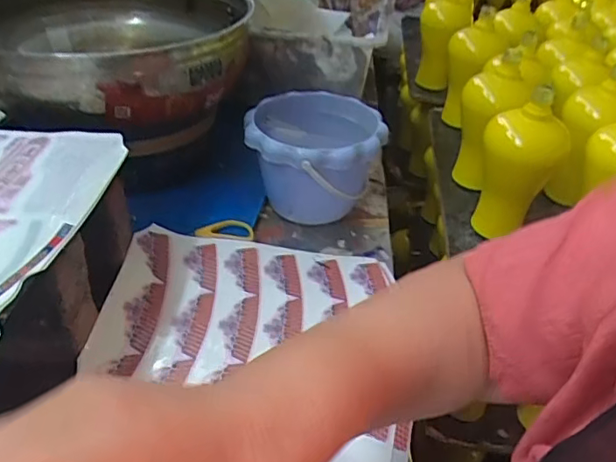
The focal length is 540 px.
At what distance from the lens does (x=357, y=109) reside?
64.1cm

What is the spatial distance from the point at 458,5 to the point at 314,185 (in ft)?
3.204

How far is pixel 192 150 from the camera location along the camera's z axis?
0.680 metres

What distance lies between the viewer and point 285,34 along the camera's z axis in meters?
0.779

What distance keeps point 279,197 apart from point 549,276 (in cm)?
38.5

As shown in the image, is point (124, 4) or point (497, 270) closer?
point (497, 270)

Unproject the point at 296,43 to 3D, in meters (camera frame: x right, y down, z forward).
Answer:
(-0.017, -0.276, 0.789)

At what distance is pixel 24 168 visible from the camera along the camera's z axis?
1.479ft

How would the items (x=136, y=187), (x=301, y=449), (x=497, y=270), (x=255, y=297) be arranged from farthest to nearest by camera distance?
(x=136, y=187)
(x=255, y=297)
(x=497, y=270)
(x=301, y=449)

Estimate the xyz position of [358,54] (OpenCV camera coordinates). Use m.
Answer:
(0.072, -0.252, 0.767)

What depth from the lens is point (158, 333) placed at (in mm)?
496

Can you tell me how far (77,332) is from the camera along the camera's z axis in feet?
1.413

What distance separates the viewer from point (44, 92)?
1.685ft

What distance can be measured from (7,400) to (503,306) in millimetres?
410

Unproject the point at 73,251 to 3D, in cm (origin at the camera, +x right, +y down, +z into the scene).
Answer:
(-17.8, 1.6, 40.6)

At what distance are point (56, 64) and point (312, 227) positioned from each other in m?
0.316

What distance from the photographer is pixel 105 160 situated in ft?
1.529

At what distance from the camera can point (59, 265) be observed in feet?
1.290

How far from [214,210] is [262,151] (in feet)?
0.453

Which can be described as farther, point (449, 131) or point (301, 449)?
point (449, 131)

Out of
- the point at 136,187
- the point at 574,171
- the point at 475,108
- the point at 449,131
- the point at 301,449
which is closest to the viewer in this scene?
the point at 301,449

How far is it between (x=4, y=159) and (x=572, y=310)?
1.471 ft

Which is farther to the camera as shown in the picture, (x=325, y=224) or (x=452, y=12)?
(x=452, y=12)
